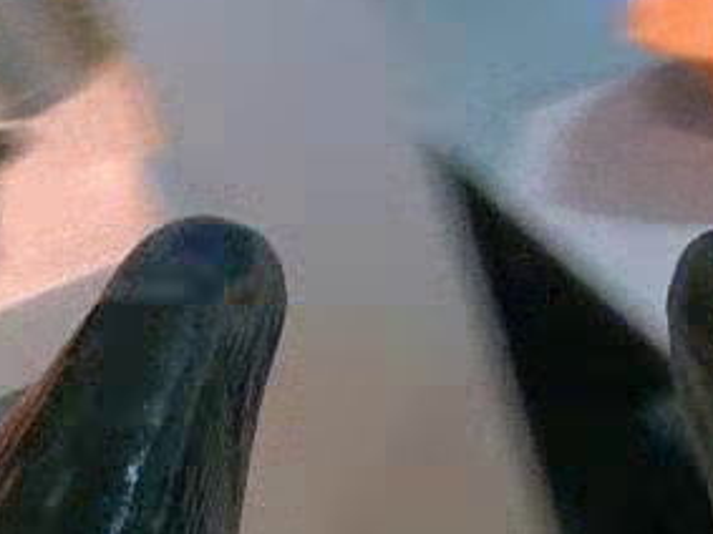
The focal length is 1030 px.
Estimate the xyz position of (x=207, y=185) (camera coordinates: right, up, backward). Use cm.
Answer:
(-4.8, 2.7, -33.1)

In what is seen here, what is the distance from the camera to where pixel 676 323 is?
0.103 metres

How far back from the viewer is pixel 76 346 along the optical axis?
0.253 feet

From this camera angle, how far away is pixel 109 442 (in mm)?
67

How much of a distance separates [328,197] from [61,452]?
27.8 centimetres

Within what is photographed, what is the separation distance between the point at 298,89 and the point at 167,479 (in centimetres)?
26.5

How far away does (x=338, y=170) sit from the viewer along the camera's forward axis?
0.339 m

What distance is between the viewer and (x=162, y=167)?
0.326 m

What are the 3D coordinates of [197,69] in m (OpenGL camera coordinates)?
(-0.048, 0.060, -0.310)

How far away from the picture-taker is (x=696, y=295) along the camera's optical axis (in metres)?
0.097

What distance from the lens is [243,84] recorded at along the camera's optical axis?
0.315 metres

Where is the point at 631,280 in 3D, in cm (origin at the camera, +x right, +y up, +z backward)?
(10.7, -0.5, -39.7)

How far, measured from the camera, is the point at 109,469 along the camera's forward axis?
0.065m

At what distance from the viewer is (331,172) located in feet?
1.110
